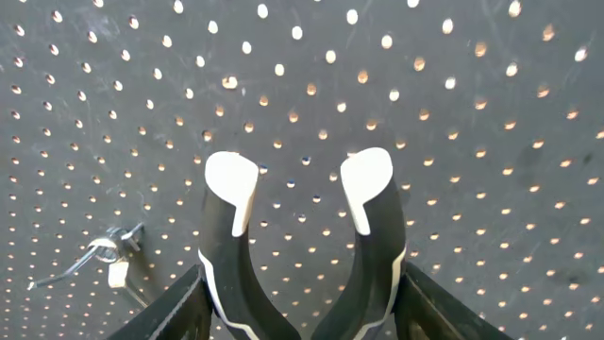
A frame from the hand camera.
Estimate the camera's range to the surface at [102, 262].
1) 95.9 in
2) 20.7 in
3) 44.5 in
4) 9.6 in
4) 9.6 in

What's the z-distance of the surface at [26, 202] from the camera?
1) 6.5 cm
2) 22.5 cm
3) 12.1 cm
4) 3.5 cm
2) 22.5 cm

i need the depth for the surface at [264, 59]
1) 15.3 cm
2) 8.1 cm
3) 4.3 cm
1) 15.3 cm

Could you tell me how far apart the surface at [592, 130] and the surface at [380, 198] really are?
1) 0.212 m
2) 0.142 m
2) 0.142 m

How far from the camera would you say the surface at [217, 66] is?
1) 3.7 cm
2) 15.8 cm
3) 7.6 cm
2) 15.8 cm

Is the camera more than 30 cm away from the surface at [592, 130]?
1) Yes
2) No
2) No

